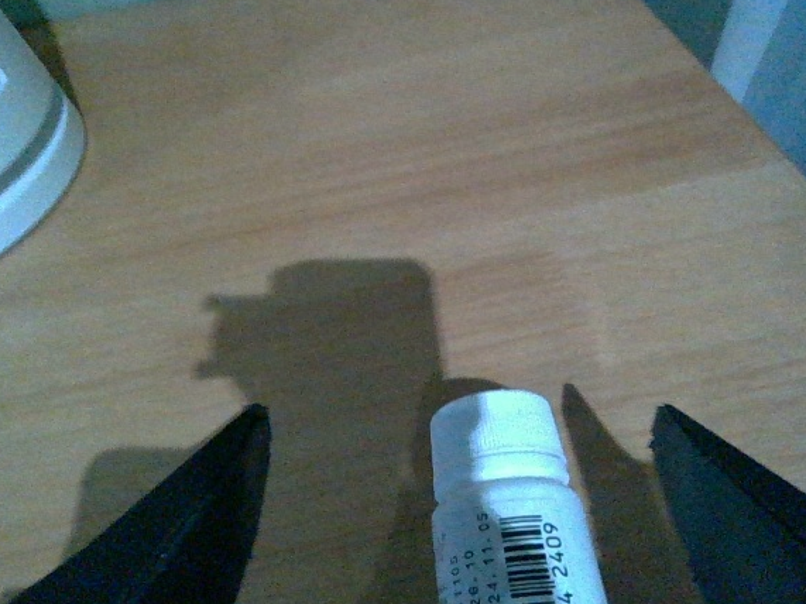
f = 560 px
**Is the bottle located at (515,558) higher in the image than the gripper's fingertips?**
no

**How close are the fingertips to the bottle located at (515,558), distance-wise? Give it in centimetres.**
2.4 cm

